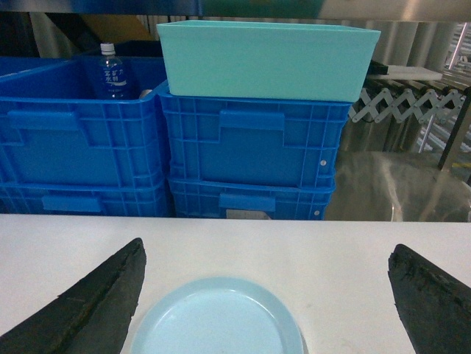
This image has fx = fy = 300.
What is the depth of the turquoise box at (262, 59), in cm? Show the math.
True size ≈ 30.4 cm
Edges: (164, 56), (369, 64)
Size in pixels = √((369 - 164)² + (64 - 56)²) = 205 px
Distance = focal length · true size / size in pixels = 300 · 30.4 / 205 = 44.5 cm
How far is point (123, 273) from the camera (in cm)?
8.1
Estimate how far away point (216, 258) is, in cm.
45.8
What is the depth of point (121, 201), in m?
0.54
